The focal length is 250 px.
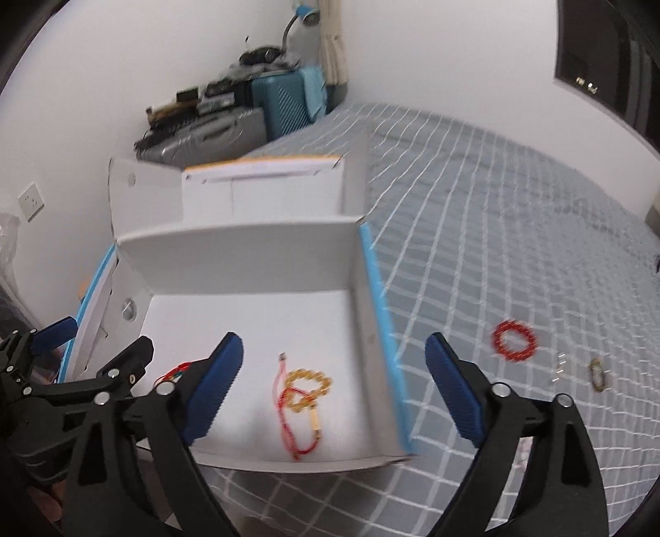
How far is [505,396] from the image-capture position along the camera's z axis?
0.061 m

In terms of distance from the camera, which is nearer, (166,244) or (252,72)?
(166,244)

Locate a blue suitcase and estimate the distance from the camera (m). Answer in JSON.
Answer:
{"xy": [285, 103], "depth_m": 0.825}

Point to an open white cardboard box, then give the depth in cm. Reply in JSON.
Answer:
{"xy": [248, 248], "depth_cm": 28.5}

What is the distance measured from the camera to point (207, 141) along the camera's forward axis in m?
0.638

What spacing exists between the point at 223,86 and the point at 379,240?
0.841 meters

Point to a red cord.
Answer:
(282, 416)

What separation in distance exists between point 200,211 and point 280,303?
28.9cm

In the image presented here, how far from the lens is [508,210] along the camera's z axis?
561 millimetres

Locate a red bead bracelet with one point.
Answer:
(514,341)

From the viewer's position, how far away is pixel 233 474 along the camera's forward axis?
18.7cm

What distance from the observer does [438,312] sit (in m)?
0.328

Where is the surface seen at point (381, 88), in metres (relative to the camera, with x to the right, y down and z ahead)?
(0.207, -0.849, 0.964)

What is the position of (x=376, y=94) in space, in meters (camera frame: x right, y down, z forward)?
(0.187, -0.831, 1.000)

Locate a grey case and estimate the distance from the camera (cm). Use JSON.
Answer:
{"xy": [210, 132], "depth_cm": 64.5}

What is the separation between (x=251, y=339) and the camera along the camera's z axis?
0.299m

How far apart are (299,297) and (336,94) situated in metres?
1.193

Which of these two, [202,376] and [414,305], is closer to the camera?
[202,376]

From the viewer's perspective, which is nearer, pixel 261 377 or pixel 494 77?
pixel 261 377

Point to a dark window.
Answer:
(598, 66)

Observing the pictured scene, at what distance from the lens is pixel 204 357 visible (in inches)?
10.91

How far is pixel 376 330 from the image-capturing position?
0.639 feet

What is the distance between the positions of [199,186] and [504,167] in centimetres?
93.3
